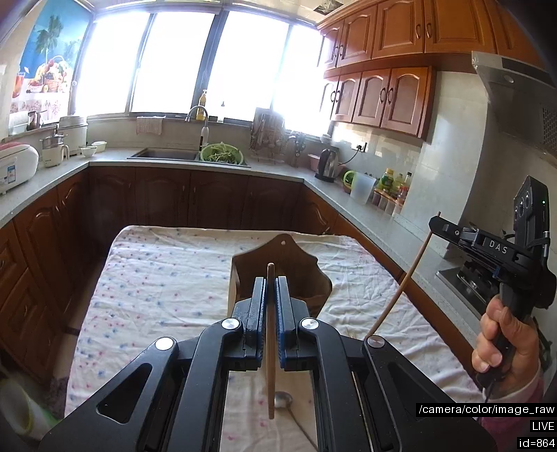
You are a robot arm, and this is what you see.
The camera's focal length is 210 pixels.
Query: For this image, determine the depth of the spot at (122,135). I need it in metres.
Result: about 1.341 meters
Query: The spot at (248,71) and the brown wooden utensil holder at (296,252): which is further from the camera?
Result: the spot at (248,71)
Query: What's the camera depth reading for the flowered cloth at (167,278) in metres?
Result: about 0.420 meters
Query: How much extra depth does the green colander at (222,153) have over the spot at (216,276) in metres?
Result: about 0.957 meters
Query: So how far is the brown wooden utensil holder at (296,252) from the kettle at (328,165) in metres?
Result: about 1.241 meters
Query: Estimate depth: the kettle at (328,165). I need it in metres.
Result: about 1.418 meters
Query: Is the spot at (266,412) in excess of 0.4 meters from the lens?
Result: no
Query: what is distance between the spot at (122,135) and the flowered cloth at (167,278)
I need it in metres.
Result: about 1.597 meters
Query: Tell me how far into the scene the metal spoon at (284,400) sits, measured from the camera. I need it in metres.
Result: about 0.242 meters
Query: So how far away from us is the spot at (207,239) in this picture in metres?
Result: about 0.572 meters
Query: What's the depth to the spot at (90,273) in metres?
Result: about 1.051 meters
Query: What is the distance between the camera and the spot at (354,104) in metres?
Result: about 1.222 meters
